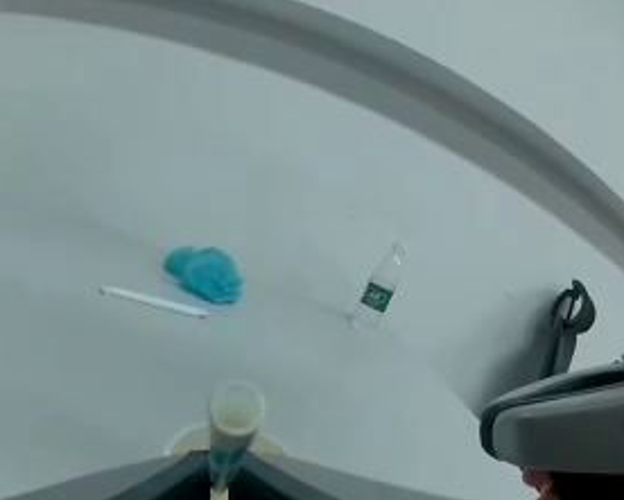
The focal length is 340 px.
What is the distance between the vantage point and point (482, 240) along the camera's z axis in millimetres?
1175

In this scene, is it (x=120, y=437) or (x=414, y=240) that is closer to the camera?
(x=120, y=437)

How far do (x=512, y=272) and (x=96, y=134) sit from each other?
1461 mm

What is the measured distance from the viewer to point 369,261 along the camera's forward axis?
1.107m

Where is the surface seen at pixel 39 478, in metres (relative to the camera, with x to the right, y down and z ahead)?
(-0.166, 0.145, 0.140)

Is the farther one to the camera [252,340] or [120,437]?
[252,340]

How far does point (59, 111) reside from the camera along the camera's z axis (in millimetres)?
841

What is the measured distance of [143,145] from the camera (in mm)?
915

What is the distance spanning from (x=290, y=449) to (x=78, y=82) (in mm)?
1126

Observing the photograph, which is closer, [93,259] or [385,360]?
[93,259]

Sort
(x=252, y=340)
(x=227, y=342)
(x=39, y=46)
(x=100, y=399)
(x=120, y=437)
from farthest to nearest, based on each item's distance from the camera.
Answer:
1. (x=39, y=46)
2. (x=252, y=340)
3. (x=227, y=342)
4. (x=100, y=399)
5. (x=120, y=437)

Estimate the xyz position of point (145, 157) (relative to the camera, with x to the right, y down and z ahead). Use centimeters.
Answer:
(-47.5, -29.0, 92.2)

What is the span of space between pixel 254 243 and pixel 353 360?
530mm

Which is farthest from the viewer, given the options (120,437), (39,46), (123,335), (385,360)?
(39,46)

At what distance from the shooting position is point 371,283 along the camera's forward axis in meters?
0.839

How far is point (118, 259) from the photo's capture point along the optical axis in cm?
59.6

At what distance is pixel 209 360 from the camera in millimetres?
391

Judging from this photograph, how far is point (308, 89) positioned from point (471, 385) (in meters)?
1.199

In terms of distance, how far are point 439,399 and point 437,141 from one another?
787 mm

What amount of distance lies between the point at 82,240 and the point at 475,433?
2.722 ft

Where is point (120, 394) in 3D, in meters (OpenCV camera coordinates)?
(-0.170, 0.132, 0.258)

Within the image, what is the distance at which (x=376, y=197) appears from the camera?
42.46 inches

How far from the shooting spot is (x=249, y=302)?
2.239 feet
